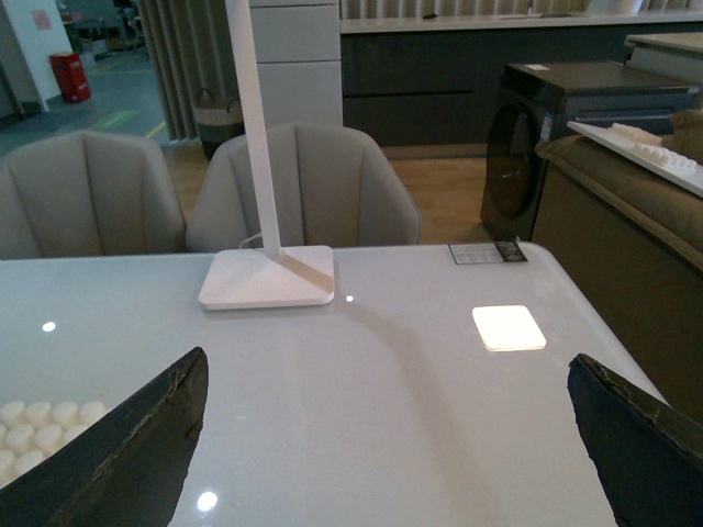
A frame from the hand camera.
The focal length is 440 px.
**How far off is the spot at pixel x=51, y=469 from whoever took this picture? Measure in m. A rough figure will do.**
About 0.06 m.

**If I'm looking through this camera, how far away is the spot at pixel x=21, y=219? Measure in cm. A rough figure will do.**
About 96 cm.

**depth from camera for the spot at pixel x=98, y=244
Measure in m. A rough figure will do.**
About 1.04 m.

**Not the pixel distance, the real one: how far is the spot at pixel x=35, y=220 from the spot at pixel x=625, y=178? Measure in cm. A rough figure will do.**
About 159 cm.

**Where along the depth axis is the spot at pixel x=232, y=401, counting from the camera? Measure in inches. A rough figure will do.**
About 22 in.

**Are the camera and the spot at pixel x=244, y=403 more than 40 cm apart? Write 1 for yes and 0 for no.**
1

